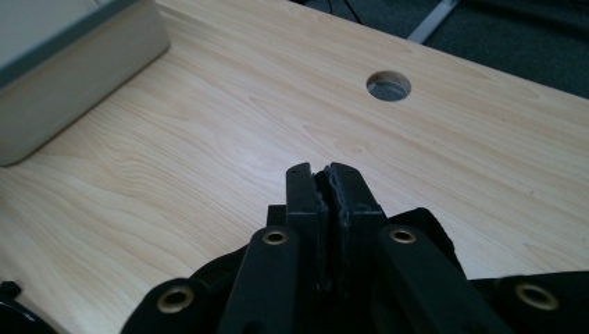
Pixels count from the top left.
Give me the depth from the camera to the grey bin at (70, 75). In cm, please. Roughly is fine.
31
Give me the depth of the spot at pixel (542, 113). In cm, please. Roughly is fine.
31
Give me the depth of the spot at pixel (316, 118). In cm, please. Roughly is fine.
33
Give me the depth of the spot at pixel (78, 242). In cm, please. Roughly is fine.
27
